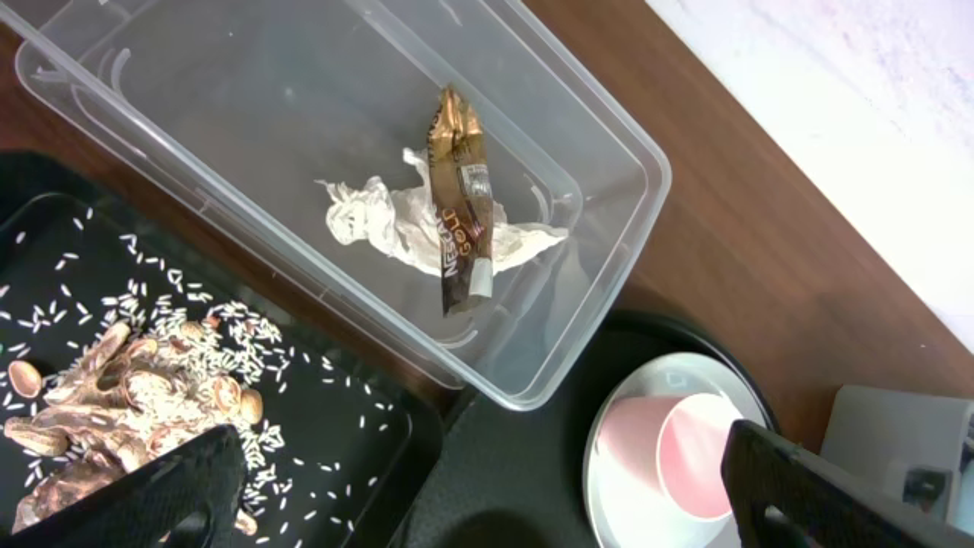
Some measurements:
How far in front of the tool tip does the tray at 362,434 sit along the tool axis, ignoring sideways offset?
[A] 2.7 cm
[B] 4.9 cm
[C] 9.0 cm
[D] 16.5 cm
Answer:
[D] 16.5 cm
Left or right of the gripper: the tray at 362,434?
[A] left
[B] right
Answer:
[A] left
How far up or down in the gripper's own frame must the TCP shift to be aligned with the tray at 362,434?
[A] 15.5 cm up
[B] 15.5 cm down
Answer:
[B] 15.5 cm down
